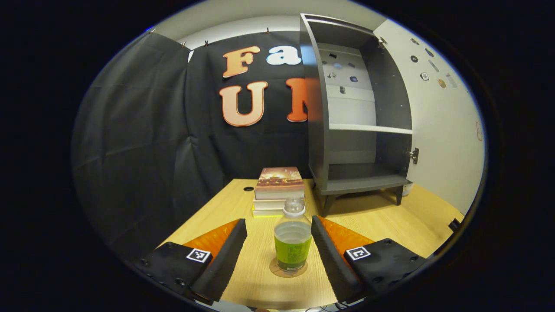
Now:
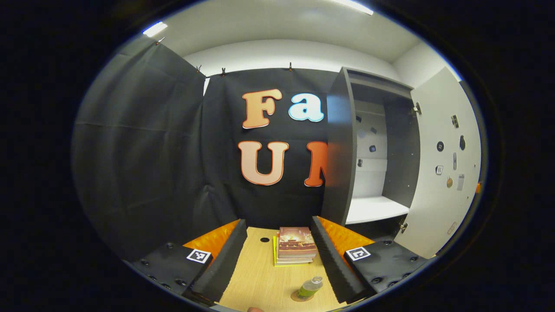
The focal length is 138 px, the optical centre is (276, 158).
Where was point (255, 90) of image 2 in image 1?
[235, 49]
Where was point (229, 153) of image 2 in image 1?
[211, 103]
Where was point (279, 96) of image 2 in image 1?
[257, 50]
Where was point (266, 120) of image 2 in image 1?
[245, 68]
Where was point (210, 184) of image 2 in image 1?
[193, 135]
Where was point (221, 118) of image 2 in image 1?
[204, 75]
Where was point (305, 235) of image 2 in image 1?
[291, 173]
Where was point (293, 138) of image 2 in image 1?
[272, 78]
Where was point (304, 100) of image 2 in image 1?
[281, 50]
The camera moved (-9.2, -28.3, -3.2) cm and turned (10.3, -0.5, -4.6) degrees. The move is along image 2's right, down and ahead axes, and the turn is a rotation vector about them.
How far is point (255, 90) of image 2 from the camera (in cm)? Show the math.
Match in image 1: (235, 49)
Lens distortion: too large to triangulate
Depth ~ 92.4 cm
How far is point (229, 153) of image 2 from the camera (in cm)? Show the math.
Match in image 1: (211, 103)
Lens distortion: too large to triangulate
Depth ~ 94.8 cm
